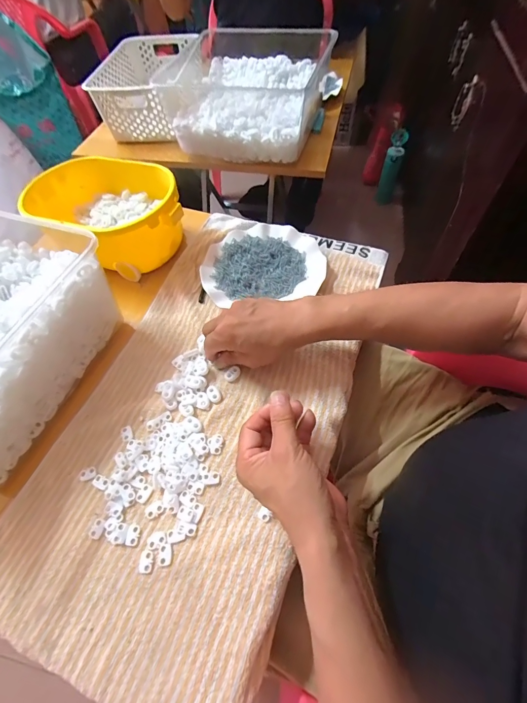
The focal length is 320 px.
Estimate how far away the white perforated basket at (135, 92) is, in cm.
77.4
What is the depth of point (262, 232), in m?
0.489
